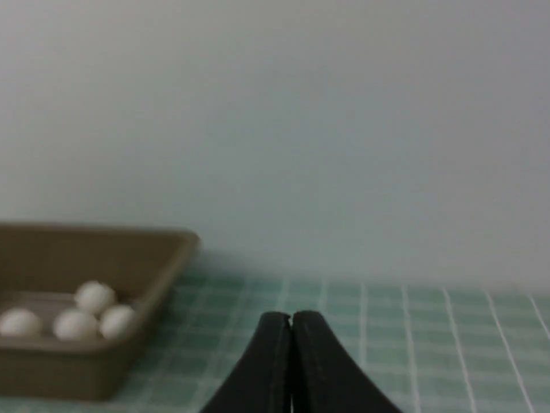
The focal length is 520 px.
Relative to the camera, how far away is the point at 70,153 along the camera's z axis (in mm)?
658

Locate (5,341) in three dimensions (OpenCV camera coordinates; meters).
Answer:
(-0.217, 0.108, 0.418)

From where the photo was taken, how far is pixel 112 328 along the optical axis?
506 mm

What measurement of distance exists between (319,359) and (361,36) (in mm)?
498

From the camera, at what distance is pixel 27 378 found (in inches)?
17.64

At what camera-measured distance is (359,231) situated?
63.2 cm

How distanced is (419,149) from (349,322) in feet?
0.676

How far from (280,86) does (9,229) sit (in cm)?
36.0

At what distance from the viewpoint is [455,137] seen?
565mm

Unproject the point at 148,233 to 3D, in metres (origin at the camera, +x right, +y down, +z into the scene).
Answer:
(-0.146, 0.031, 0.602)

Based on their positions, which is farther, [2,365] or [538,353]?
[538,353]

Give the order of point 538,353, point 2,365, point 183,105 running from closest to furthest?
1. point 2,365
2. point 538,353
3. point 183,105

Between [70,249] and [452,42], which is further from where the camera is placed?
[70,249]

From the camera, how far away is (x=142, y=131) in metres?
0.629

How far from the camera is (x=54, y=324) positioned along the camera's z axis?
1.922ft

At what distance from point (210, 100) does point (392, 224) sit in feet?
0.850

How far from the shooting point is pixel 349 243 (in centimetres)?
64.2

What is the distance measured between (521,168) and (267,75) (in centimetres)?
29.4

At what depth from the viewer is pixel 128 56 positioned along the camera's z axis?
59.5 cm

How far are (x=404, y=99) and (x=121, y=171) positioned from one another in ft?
1.160

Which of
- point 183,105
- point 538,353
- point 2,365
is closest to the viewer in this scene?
point 2,365

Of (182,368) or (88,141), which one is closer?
(182,368)

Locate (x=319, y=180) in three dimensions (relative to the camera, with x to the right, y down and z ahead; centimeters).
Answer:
(5.3, -3.1, 61.4)
